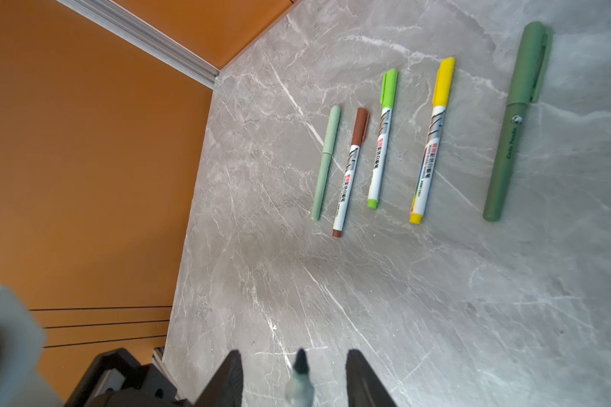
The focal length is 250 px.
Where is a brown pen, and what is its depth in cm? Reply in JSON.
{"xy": [363, 115], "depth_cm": 28.9}
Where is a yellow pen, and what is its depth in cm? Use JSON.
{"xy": [443, 82], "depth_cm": 22.8}
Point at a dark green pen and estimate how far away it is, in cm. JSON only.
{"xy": [533, 52], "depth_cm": 18.3}
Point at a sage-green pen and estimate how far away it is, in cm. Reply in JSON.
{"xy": [328, 149], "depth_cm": 32.1}
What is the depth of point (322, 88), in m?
0.363
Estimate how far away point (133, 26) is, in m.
0.602
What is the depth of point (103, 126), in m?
0.581
